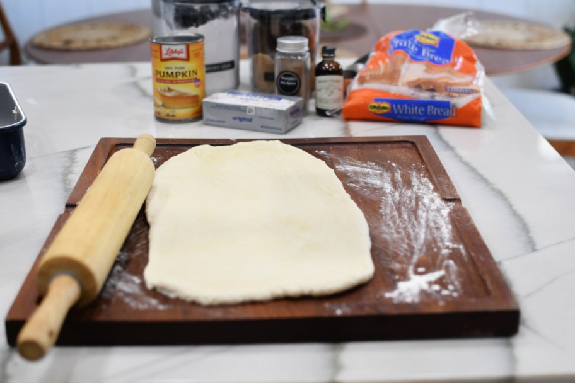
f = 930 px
I'm wondering how far the rolled out dough at x=253, y=226 is from the orange bread bag at x=418, y=80. Answer in inches. Digits only. 17.6
I'm wondering how far the can of pumpkin puree at x=178, y=77 is from the cream cheese box at x=253, y=111. Answer in inches. Digits only. 4.3
I'm wondering how far the spice jar at x=292, y=68 is from the rolling pin at x=89, y=244. Answer in inches. Digits only. 19.4
